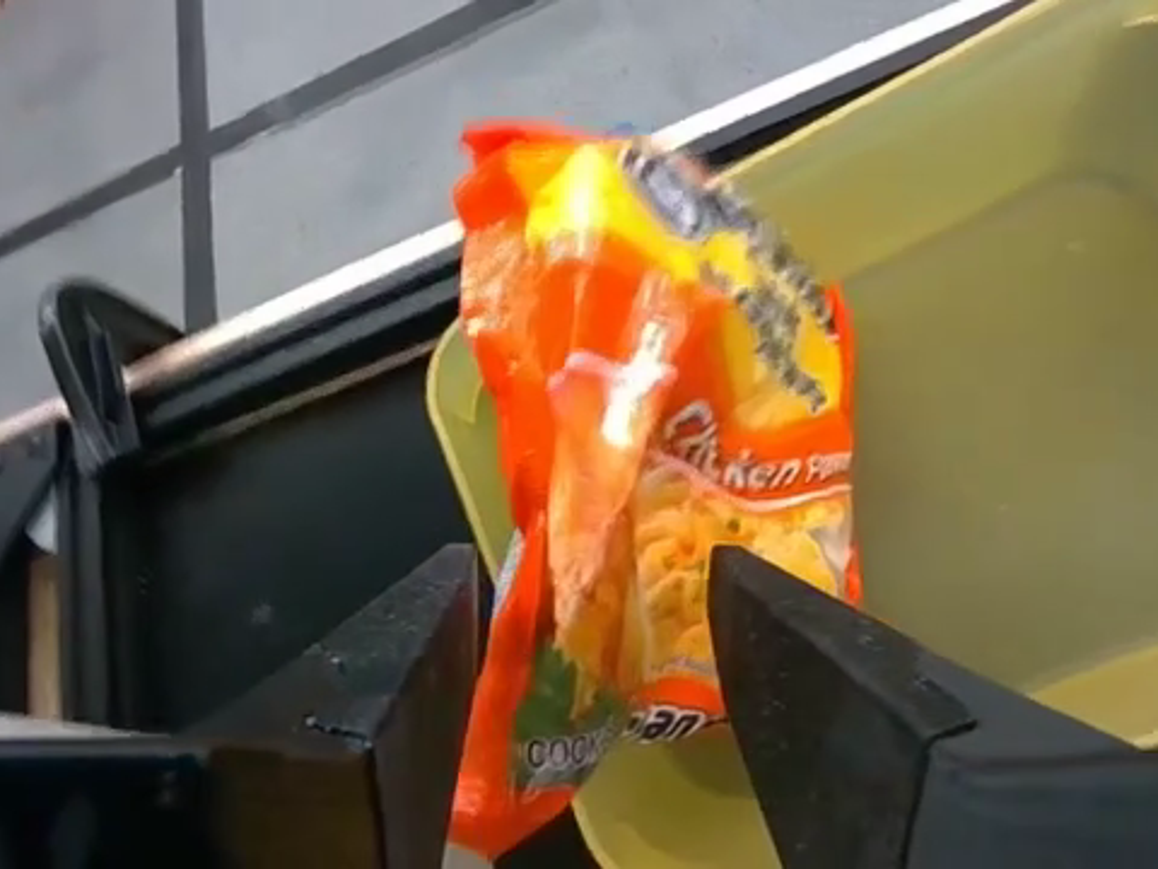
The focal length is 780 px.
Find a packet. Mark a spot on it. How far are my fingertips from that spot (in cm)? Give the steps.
Where the fingertips would meet: pixel (595, 578), depth ≈ 11.0 cm
Packet: pixel (657, 334), depth ≈ 11.3 cm
Forward = object depth - fingertip depth = 11.3 - 11.0 = 0.3 cm
Right of the fingertips ≈ 0.9 cm
Down from the fingertips ≈ -3.4 cm
Straight-line distance = √(forward² + right² + down²) = √(0.3² + 0.9² + (-3.4)²) = 3.5 cm
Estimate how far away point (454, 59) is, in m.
1.43
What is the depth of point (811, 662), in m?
0.07
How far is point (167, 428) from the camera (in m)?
0.28
